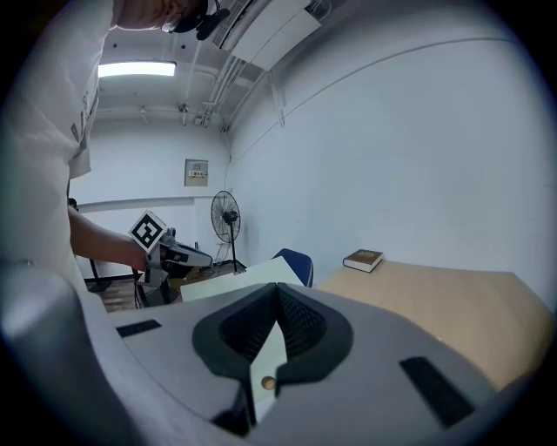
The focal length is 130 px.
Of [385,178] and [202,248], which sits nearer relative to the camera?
[385,178]

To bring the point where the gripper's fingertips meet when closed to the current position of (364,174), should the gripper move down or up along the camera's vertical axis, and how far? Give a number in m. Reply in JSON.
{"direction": "up", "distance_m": 0.336}

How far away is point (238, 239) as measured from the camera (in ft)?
7.824

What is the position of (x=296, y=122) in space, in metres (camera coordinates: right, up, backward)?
(0.158, 0.954, -1.124)

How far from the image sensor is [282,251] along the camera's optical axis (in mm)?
897

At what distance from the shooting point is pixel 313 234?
107.9 centimetres

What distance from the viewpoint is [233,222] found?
189.7 centimetres

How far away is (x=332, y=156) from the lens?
2.918ft

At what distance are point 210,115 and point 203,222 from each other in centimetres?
208.7

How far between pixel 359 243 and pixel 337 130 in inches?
32.76

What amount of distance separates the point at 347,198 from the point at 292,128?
0.902 metres

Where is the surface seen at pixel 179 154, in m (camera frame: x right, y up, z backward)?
(-1.901, 1.219, -1.984)

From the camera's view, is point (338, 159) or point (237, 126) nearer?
point (338, 159)

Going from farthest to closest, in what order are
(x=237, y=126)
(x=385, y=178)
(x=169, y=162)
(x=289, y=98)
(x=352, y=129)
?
(x=237, y=126), (x=169, y=162), (x=289, y=98), (x=352, y=129), (x=385, y=178)

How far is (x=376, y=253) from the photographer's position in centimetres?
66.8

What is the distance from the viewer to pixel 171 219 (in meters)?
2.020

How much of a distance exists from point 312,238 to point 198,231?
7.256ft

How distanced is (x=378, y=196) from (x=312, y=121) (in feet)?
2.772

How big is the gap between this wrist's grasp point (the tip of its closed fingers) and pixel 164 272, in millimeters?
301

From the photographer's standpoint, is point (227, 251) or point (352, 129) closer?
point (352, 129)

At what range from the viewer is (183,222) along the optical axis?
84.60 inches

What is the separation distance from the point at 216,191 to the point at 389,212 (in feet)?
8.923

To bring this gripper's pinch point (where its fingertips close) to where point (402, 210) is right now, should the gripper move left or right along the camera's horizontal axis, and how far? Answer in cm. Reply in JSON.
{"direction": "right", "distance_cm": 68.4}

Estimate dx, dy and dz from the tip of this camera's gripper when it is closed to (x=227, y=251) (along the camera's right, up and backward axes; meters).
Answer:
(-1.108, -0.630, -2.526)

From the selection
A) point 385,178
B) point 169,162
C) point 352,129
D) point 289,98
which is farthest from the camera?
point 169,162

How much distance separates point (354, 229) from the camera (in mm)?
809

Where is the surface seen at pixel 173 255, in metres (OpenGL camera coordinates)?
(-0.234, -0.080, -0.237)
